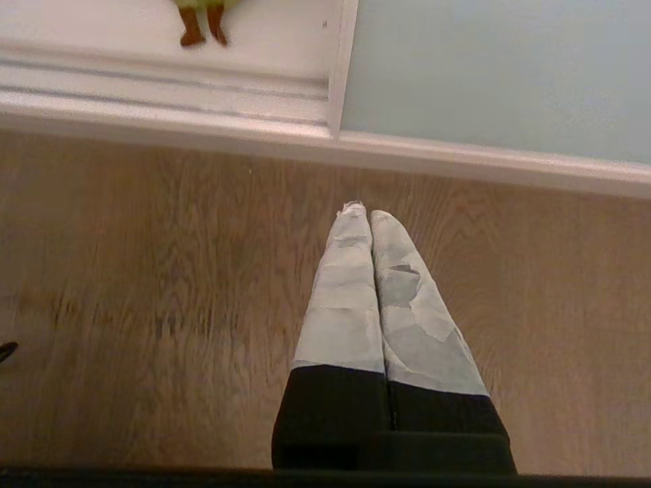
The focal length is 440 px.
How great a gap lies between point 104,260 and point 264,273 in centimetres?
24.4

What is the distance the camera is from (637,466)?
0.646 metres

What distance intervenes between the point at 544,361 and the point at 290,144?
20.54 inches

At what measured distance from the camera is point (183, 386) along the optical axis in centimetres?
62.5

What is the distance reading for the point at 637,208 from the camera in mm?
741

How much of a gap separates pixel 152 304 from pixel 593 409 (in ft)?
2.284

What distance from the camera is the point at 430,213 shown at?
70.7 cm

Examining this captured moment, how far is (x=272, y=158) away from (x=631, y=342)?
2.140 feet

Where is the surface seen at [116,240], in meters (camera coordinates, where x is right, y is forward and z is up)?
(-0.321, 0.664, 0.006)

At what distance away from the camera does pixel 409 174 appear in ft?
2.357

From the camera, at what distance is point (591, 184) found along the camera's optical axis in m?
0.729

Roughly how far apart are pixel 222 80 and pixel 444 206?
40.1 centimetres

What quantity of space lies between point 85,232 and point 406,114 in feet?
1.676

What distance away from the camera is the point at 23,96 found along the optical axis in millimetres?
633

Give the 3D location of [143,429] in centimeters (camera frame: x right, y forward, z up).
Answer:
(-25.9, 61.0, -26.3)

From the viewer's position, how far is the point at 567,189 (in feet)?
2.414

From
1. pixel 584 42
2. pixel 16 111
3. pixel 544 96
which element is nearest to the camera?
pixel 584 42

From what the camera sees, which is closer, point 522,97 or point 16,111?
point 522,97

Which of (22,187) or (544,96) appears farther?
(22,187)

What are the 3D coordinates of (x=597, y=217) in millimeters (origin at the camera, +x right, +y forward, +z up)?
(460, 730, 44)

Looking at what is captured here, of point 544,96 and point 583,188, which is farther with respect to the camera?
point 583,188

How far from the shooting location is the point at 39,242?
656 mm

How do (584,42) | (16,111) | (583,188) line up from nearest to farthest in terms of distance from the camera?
(584,42) < (16,111) < (583,188)
